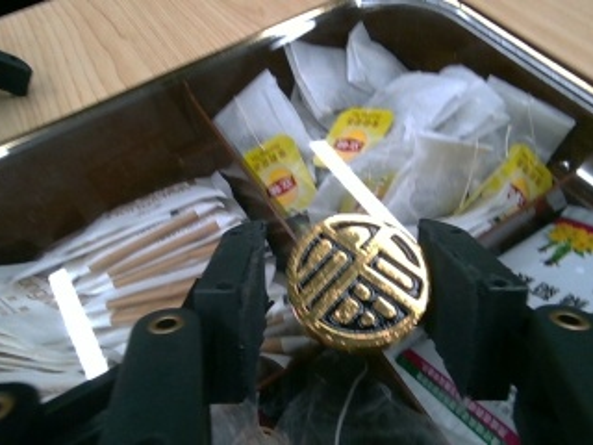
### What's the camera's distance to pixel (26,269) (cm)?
15.7 centimeters

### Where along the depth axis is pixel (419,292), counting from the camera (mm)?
86 millimeters

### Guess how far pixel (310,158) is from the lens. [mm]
170 millimeters

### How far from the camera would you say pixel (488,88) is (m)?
0.161 meters

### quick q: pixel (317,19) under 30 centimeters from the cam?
yes

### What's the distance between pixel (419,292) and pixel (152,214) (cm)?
11.3 centimeters

